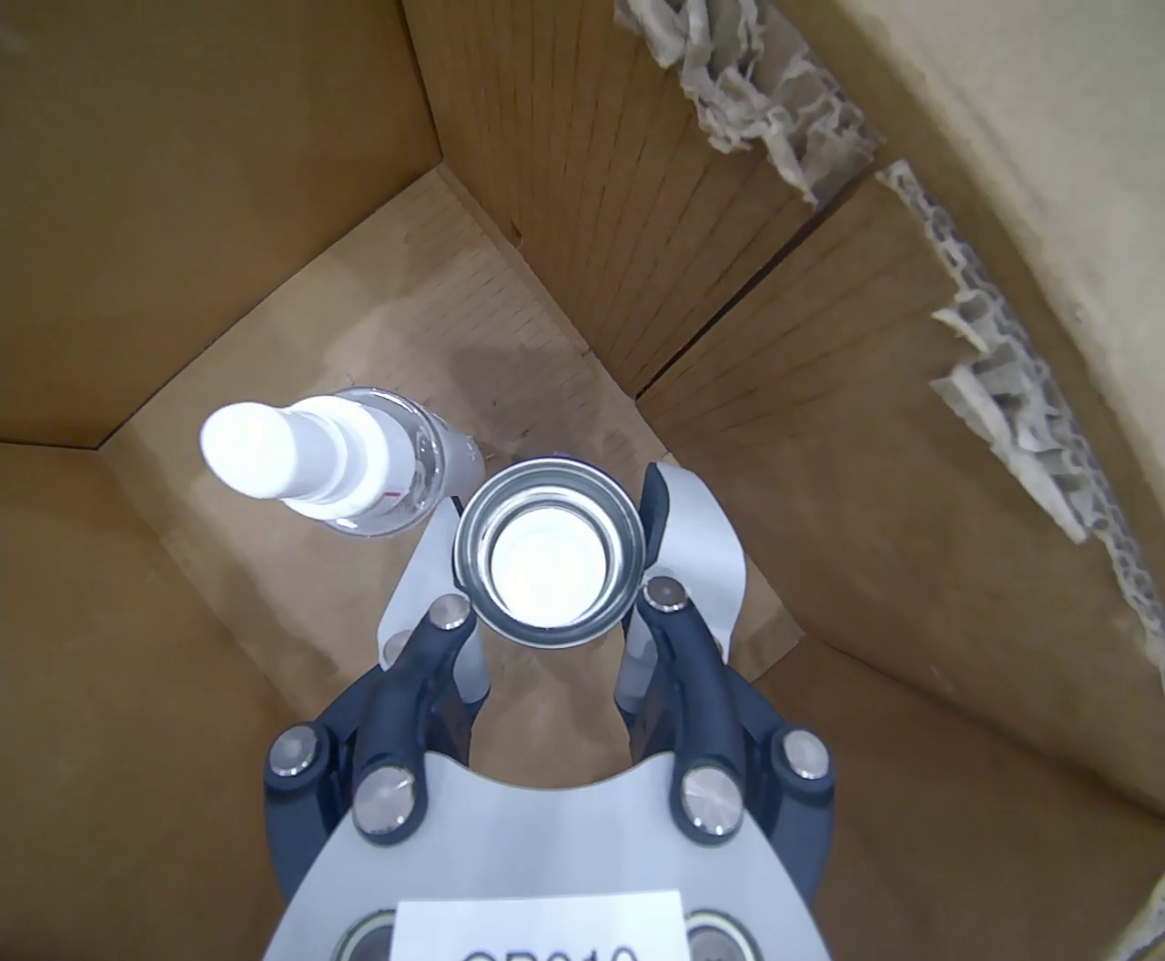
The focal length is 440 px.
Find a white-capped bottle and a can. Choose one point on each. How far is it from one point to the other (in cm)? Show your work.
White-capped bottle: at (366, 461), depth ≈ 9.2 cm
Can: at (548, 545), depth ≈ 9.1 cm
Offset across the image ≈ 4.2 cm
Depth offset = 9.2 − 9.1 = 0.1 cm
Straight-line distance = √(offset across the image² + depth offset²) = √(4.2² + 0.1²) = 4.2 cm
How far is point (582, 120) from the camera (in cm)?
9.2
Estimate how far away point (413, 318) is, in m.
0.200
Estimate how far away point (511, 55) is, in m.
0.096
